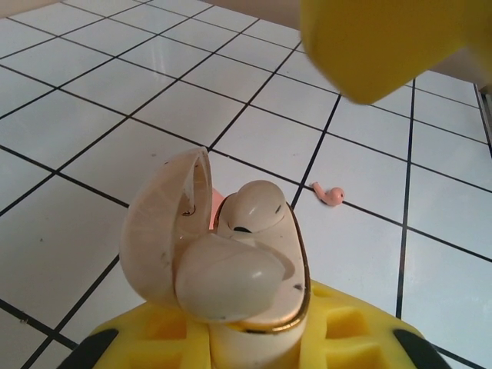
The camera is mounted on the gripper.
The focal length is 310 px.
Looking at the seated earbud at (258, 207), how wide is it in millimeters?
14 mm.

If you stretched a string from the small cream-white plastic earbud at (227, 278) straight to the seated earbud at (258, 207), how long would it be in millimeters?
28 mm.

